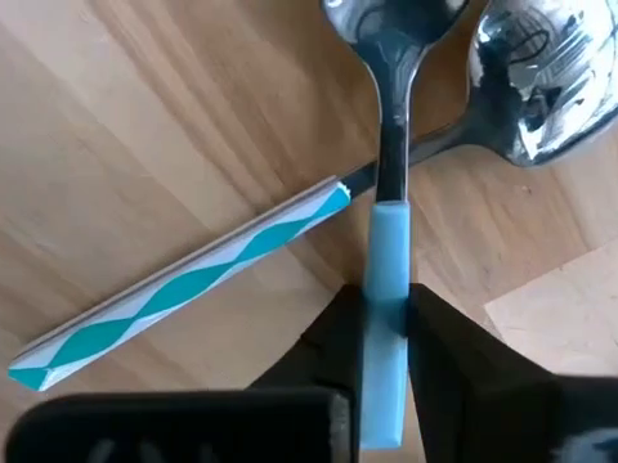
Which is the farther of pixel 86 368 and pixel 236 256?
pixel 86 368

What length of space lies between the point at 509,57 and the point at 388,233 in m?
0.041

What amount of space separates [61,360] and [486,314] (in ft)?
0.399

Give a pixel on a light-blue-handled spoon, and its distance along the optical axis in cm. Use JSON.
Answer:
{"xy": [389, 153], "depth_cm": 8.5}

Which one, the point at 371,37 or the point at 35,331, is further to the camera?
the point at 35,331

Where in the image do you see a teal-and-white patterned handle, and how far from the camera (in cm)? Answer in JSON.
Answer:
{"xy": [182, 302], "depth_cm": 11.2}

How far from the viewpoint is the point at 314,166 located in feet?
0.316

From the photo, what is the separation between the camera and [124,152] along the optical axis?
9.5cm

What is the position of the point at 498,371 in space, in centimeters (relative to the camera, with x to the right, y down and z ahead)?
(2.9, 2.1, 6.0)

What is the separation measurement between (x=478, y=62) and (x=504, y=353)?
52mm

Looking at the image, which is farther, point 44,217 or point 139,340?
point 139,340

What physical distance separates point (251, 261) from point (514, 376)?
6.6 centimetres

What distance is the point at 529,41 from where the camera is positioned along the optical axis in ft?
0.237

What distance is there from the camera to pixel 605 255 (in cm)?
11.0

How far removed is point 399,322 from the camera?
0.315 feet

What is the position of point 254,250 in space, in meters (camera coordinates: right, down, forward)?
(-0.013, 0.005, 0.104)

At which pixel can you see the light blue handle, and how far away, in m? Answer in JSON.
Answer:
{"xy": [389, 251], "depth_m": 0.091}

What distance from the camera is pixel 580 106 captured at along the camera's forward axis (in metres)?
0.078

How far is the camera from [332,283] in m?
0.114

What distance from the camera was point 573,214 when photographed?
0.337ft
